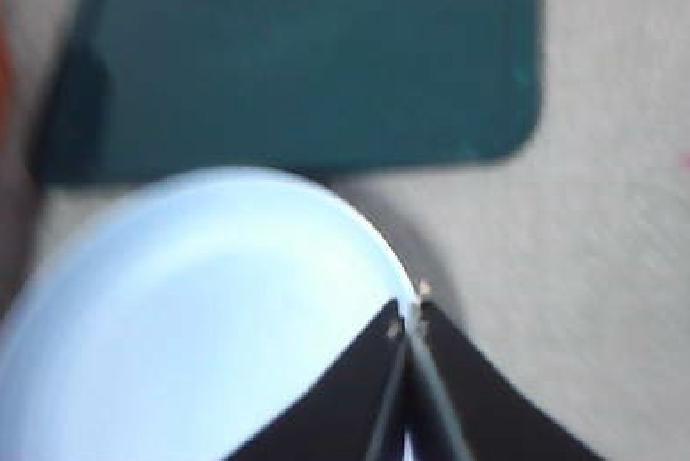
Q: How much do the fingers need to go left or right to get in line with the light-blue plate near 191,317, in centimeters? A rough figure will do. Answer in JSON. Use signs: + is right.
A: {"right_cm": -10}
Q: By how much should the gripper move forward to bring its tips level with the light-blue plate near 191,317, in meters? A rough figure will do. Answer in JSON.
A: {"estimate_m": 0.19}
